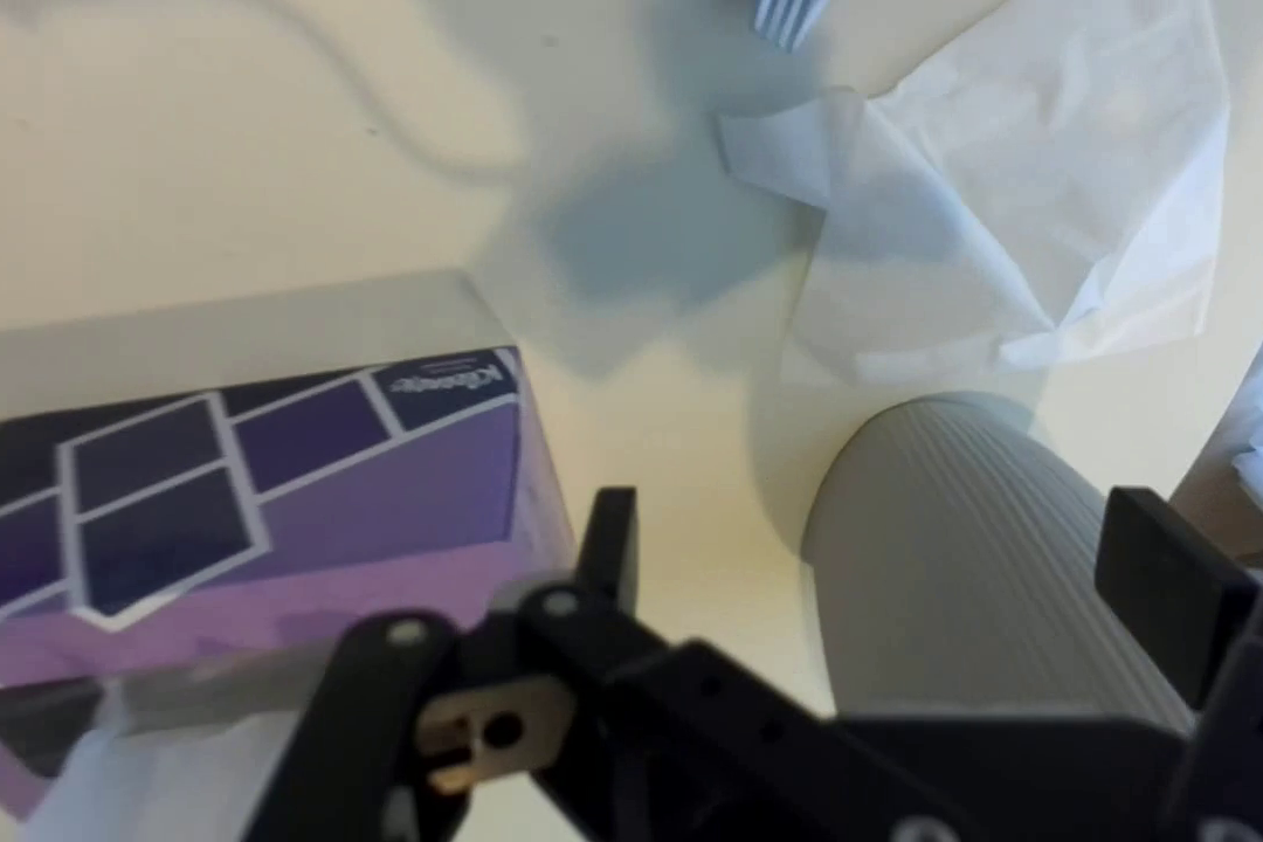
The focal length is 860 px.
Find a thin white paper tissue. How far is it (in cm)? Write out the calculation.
Position in the image: (1013, 183)
Edge pixels: (825, 223), (1223, 145)
Size in the image = sqrt((1223 - 825)**2 + (223 - 145)**2) = 406 px
Physical size ~ 17.4 cm
Depth = focal length * physical size / size in the image = 860 * 17.4 / 406 = 36.9 cm
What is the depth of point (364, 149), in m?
0.322
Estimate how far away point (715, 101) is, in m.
0.327
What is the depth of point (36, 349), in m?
0.354
